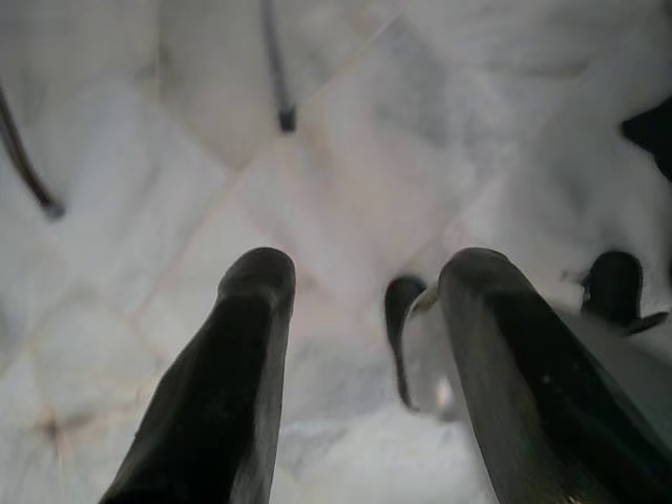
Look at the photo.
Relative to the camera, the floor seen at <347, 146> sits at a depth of 62.3 centimetres.
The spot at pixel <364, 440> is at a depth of 63.2 centimetres.
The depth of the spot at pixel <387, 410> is 62.8 centimetres.
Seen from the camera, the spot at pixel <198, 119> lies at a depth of 63.7 centimetres.
